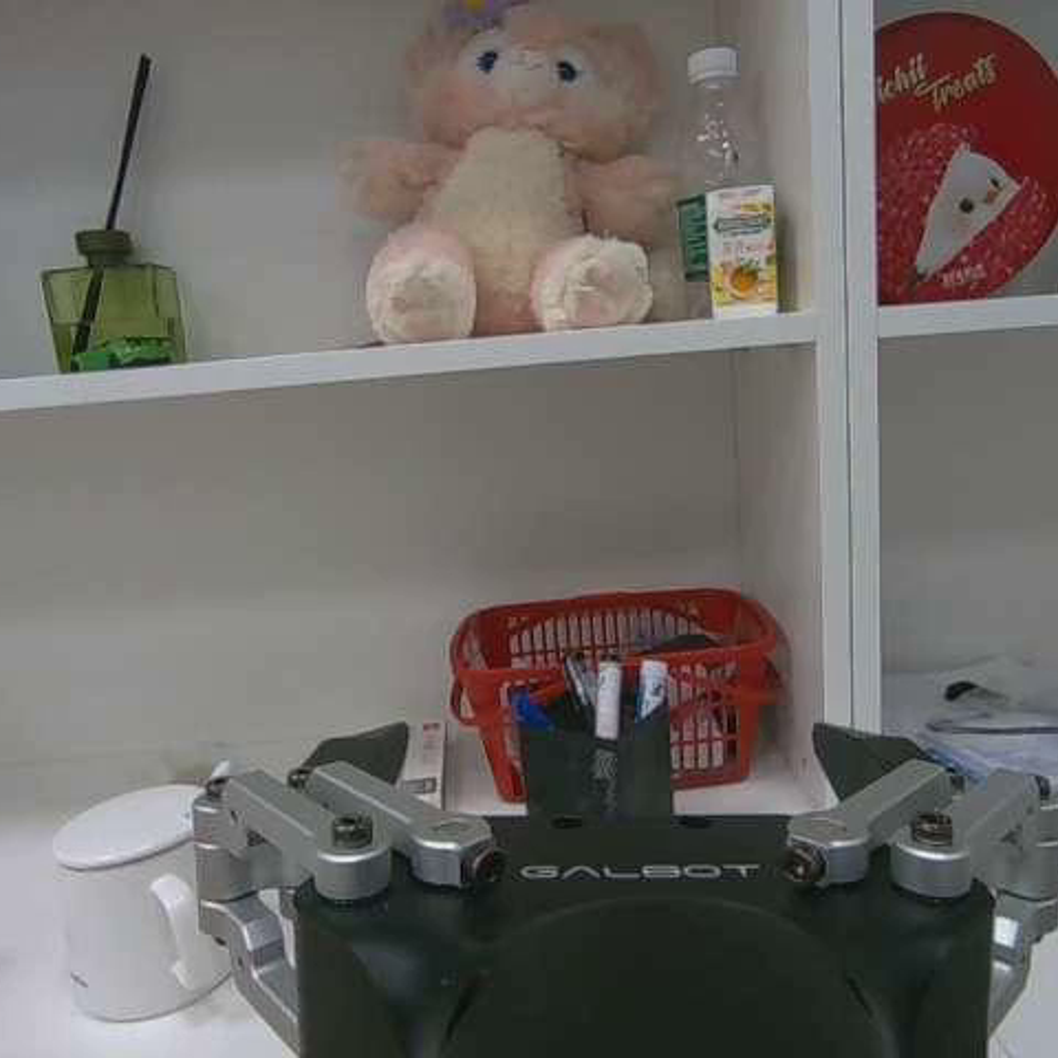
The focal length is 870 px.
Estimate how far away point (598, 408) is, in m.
0.766
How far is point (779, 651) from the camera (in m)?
0.684
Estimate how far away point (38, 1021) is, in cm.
47.0
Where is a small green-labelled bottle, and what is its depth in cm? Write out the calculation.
Position in the image: (115, 309)
Edge pixels: (47, 306), (177, 291)
Span in pixels = sqrt((177 - 47)^2 + (306 - 291)^2) = 131 px
True span: about 10.0 cm
Distance = focal length * true span / span in pixels = 870 * 10.0 / 131 = 66.4 cm
